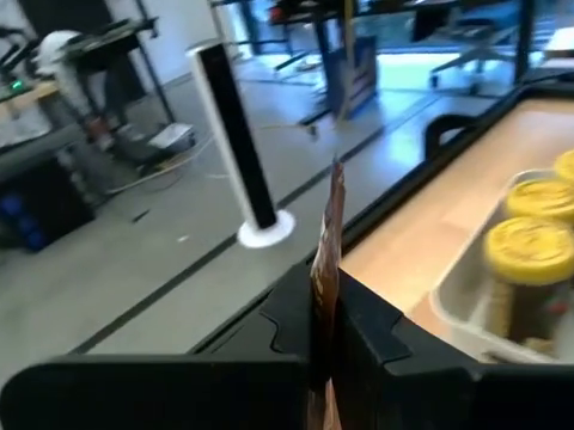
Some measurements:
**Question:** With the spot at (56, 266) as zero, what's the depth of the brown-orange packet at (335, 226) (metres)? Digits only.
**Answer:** -2.19

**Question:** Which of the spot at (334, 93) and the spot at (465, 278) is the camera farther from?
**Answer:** spot at (334, 93)

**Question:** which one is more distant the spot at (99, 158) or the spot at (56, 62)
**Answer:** spot at (99, 158)

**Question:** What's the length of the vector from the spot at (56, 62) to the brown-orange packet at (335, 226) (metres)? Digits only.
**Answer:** 2.98

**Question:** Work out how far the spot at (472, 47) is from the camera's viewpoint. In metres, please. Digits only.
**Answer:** 2.88

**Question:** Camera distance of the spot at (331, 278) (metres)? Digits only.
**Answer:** 0.09

